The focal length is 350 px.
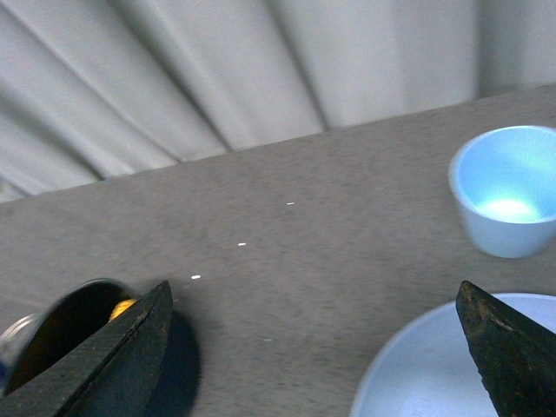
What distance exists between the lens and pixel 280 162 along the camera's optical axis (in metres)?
0.442

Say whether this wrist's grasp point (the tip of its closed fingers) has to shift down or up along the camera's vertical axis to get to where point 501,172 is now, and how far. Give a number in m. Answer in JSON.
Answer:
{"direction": "up", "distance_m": 0.053}

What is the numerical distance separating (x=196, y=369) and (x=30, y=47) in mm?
371

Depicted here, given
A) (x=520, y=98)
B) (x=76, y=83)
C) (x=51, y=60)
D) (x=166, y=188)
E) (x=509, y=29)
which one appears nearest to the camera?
(x=509, y=29)

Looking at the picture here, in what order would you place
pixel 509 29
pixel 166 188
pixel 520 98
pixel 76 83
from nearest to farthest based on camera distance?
pixel 509 29, pixel 520 98, pixel 76 83, pixel 166 188

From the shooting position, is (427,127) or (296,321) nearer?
(296,321)

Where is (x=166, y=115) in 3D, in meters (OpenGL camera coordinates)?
(-0.138, 0.120, -0.425)

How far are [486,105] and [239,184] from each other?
0.293 meters

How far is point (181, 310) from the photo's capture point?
0.390 meters

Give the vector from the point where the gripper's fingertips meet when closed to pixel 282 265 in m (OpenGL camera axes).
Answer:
(-0.003, -0.033, -0.263)

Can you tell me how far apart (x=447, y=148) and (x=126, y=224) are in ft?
1.444

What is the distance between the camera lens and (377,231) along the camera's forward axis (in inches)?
13.26

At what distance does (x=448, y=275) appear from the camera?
0.285 metres

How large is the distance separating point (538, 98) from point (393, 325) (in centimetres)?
26.4

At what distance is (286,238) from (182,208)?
0.174 metres

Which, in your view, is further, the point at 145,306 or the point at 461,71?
the point at 461,71

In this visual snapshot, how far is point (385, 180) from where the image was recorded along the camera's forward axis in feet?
1.188

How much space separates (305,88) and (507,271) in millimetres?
269

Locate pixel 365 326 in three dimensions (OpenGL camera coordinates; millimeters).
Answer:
(74, -97, -295)

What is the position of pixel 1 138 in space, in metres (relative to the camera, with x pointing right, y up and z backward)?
(-0.421, 0.113, -0.520)

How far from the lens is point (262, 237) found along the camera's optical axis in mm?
394

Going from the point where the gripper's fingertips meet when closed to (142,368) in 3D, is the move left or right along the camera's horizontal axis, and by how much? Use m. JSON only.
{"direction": "left", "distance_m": 0.040}

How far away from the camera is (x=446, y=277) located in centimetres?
28.4

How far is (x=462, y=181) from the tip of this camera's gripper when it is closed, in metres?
0.193

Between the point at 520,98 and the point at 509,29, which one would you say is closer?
the point at 509,29

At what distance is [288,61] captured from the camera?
1.175 feet

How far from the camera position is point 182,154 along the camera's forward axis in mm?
503
